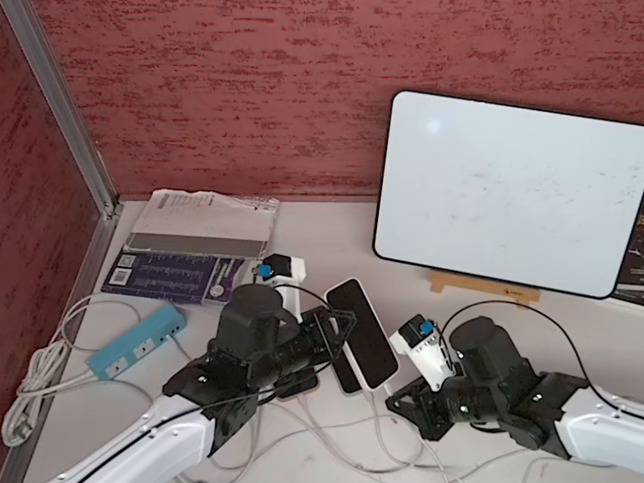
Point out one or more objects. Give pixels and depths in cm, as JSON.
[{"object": "dark blue booklet", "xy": [195, 277], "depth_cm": 106.9}, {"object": "teal power strip", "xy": [107, 363], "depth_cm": 95.1}, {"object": "wooden board stand", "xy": [524, 296], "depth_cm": 103.2}, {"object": "white board with black frame", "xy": [554, 201], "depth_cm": 96.9}, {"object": "white coiled cord bundle", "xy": [14, 427], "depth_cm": 91.6}]
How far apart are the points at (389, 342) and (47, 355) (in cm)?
61.0
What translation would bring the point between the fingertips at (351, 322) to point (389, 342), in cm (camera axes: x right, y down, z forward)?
5.0, 2.3, -3.0
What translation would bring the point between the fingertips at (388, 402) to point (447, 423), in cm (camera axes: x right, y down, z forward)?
7.3, 0.9, -7.3
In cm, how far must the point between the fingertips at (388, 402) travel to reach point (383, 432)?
10.4
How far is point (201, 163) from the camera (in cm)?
120.5
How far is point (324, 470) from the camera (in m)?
0.890
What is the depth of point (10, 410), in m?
0.926
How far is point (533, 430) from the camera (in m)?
0.631
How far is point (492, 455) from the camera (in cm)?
89.7
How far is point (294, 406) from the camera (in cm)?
94.7
